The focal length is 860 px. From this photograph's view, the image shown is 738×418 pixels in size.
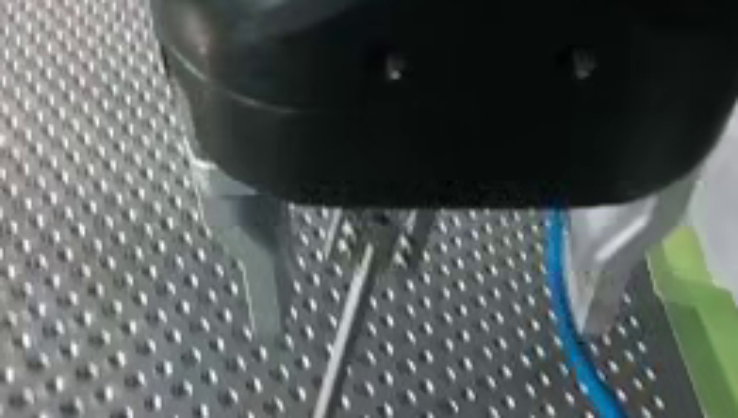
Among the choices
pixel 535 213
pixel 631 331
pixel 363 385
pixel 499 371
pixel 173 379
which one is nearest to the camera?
pixel 173 379

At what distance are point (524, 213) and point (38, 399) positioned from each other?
12.41 inches

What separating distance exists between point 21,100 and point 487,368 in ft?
1.025

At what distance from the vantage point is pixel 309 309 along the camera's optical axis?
429 mm

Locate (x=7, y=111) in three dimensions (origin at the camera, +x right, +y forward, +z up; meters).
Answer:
(-0.208, 0.501, 0.056)

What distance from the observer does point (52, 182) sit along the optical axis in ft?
1.500

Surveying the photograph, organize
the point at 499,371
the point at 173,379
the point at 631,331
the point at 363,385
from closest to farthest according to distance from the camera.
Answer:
the point at 173,379 → the point at 363,385 → the point at 499,371 → the point at 631,331

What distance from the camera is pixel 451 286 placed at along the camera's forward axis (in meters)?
0.464

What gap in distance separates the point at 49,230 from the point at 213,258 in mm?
81

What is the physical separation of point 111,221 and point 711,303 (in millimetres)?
346

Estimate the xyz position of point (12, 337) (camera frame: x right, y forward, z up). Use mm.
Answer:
(-153, 365, -55)

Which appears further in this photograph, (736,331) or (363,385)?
(736,331)

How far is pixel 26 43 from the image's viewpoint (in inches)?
22.31

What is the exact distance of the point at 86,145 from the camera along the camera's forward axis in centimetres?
49.1

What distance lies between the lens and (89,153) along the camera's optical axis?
1.592ft

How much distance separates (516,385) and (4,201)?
0.272 metres

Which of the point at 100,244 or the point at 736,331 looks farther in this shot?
the point at 736,331

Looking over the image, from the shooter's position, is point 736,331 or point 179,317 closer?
point 179,317

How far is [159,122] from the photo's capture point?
528mm

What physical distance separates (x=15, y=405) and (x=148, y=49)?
0.320 metres

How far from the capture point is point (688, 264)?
1.777 ft

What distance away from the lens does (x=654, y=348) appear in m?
0.463

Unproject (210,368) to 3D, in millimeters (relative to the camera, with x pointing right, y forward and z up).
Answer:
(-70, 376, -71)
